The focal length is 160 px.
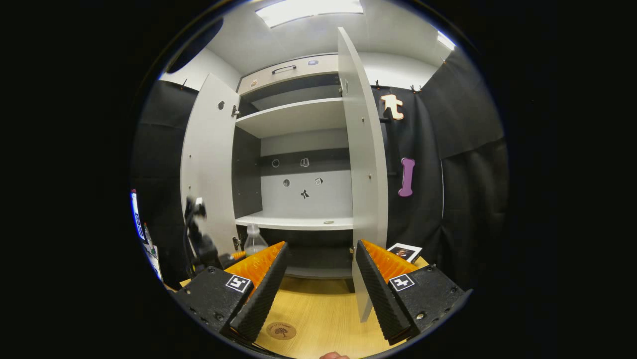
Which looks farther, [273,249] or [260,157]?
[260,157]

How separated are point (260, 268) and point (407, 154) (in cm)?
118.6

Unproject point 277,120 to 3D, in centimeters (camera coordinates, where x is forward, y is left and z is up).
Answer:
(60.0, 17.7, 29.8)

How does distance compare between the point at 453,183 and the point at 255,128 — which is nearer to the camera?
the point at 255,128

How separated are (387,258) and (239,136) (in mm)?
756

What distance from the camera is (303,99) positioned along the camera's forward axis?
2.191ft

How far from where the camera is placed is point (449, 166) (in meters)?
1.005

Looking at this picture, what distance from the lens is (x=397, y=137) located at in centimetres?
99.3

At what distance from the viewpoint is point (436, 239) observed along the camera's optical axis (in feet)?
3.463

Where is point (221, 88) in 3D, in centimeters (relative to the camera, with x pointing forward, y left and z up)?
(44.7, 41.3, 45.4)

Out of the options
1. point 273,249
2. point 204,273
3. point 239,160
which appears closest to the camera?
point 204,273

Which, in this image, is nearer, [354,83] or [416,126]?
[354,83]

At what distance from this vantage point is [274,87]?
0.550 metres

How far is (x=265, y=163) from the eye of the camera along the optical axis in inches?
32.60

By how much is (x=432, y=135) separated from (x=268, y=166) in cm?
136.8

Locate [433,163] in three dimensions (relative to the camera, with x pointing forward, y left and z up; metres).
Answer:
(1.064, -0.964, 0.186)

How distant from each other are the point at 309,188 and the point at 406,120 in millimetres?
987

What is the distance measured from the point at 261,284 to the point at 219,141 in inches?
24.50

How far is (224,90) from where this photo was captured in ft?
1.543

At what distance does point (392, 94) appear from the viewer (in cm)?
102.7

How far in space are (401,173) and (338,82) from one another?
793 mm

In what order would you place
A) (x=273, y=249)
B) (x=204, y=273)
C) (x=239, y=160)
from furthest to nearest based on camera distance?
(x=239, y=160), (x=273, y=249), (x=204, y=273)

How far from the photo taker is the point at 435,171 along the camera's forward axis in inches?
41.93
